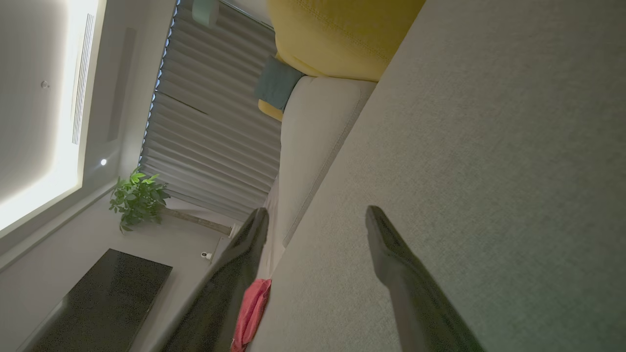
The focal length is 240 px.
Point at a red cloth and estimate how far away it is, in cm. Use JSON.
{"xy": [255, 297], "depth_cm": 53.9}
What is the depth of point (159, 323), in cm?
235.0
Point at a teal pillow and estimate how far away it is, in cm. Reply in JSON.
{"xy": [279, 78], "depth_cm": 259.9}
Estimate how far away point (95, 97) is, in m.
2.689
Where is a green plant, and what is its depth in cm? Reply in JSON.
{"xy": [138, 196], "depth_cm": 312.7}
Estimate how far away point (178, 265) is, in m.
3.014
